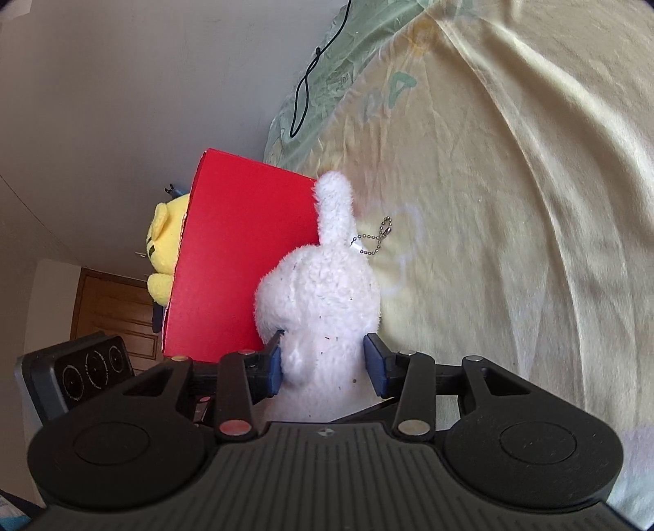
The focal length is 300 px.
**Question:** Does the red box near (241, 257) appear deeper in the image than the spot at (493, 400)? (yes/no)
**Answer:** yes

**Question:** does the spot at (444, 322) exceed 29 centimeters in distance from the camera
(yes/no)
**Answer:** no

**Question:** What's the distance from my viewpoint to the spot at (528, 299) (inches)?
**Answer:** 3.9

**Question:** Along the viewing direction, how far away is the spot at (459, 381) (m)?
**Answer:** 0.083

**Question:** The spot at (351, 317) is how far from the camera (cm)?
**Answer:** 12.7

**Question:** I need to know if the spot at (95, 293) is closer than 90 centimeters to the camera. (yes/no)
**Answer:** no

